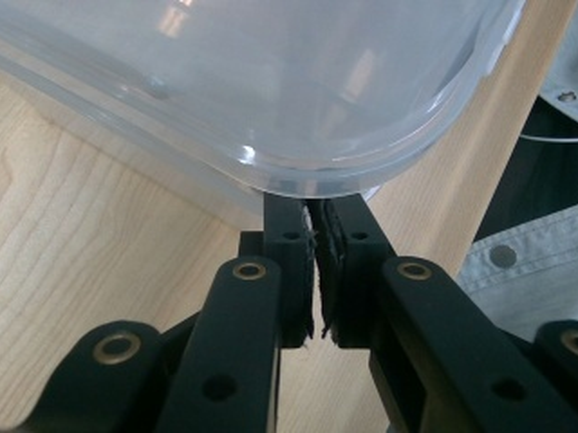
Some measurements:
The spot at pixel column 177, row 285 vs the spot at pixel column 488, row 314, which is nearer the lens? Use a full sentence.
Out of the spot at pixel column 177, row 285 and the spot at pixel column 488, row 314, closest to the camera is the spot at pixel column 177, row 285.
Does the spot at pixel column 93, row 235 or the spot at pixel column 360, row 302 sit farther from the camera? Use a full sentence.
Seen from the camera, of the spot at pixel column 93, row 235 and the spot at pixel column 360, row 302 the further one is the spot at pixel column 93, row 235.
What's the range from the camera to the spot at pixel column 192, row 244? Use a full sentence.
The distance between the lens and the spot at pixel column 192, row 244 is 212 mm.
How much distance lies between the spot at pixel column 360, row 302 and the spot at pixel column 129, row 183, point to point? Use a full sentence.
As the crow flies, the spot at pixel column 360, row 302 to the spot at pixel column 129, row 183 is 167 mm.
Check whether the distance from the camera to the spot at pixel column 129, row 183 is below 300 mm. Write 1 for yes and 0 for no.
1
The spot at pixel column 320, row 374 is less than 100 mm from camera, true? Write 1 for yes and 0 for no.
0
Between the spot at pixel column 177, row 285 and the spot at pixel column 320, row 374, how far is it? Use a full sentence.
The 3D distance between the spot at pixel column 320, row 374 and the spot at pixel column 177, row 285 comes to 92 mm.
